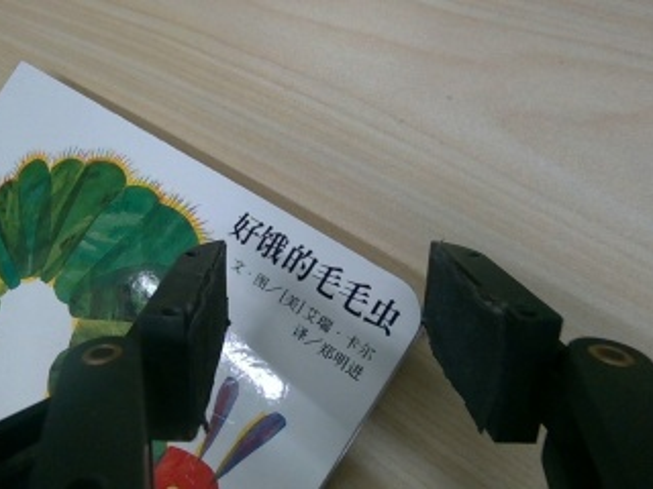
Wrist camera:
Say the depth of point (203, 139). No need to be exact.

I'd estimate 6in.

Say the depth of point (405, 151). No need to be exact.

I'd estimate 6in.

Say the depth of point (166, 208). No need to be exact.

I'd estimate 6in.

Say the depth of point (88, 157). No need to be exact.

I'd estimate 7in.

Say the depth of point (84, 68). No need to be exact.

I'd estimate 7in.

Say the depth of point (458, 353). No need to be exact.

I'd estimate 3in.

